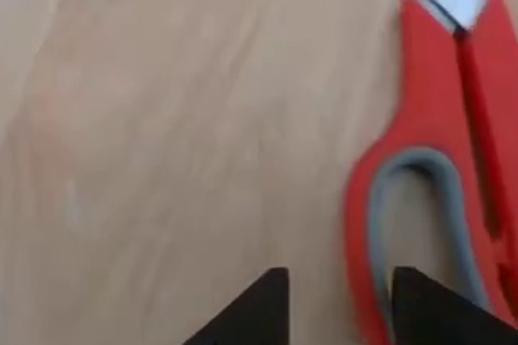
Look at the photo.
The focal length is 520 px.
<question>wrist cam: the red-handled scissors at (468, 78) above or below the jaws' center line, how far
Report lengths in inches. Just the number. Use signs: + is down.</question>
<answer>-1.6</answer>
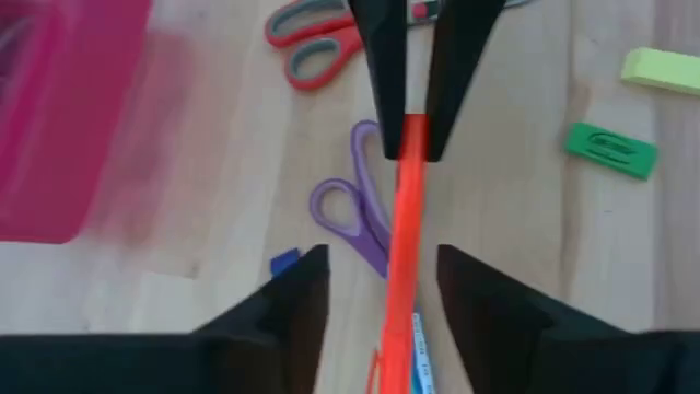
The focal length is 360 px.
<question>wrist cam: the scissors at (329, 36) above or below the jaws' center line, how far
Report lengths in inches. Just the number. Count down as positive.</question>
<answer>-3.1</answer>
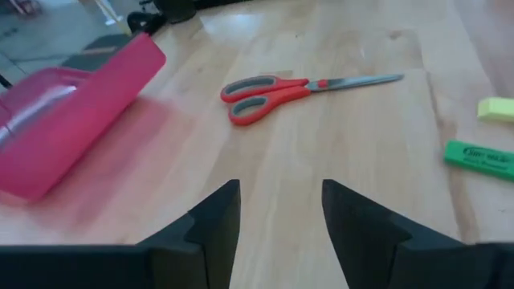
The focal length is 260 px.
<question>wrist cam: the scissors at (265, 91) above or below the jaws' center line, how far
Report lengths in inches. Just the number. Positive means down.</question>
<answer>-0.5</answer>
